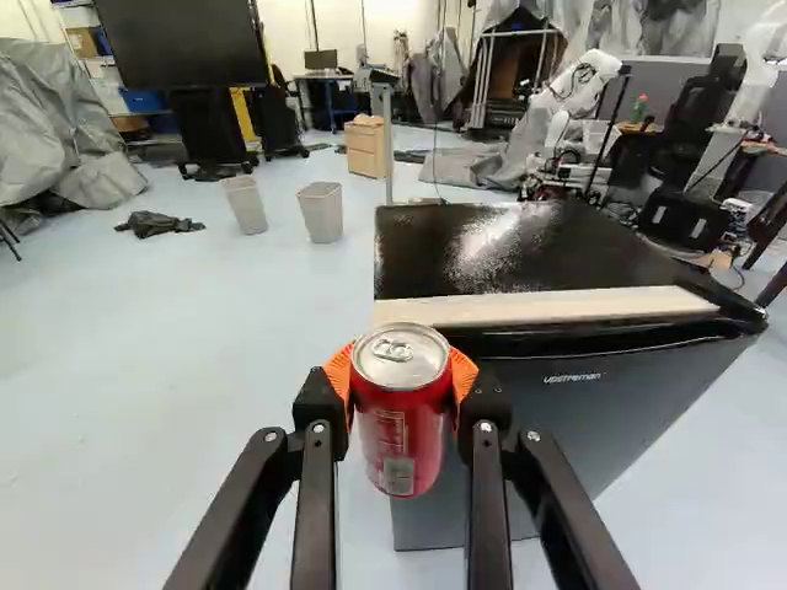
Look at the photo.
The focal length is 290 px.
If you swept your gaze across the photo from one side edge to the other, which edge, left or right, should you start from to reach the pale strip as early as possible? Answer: right
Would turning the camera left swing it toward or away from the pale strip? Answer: away from
